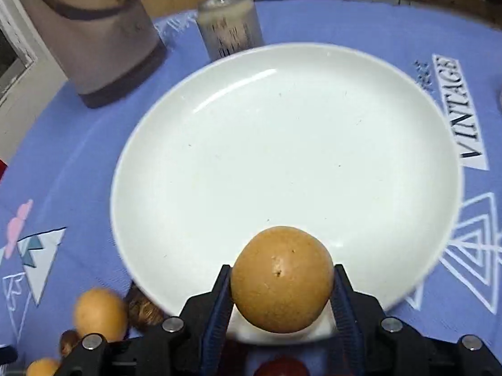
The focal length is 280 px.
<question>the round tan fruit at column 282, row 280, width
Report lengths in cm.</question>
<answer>4.0 cm</answer>
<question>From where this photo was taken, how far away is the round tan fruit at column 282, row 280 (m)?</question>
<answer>0.098 m</answer>
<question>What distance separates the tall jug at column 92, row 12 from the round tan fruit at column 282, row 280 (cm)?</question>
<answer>33.9 cm</answer>
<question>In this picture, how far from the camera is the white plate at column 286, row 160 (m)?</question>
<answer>0.210 m</answer>
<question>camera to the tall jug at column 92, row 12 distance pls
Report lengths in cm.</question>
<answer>19.8 cm</answer>
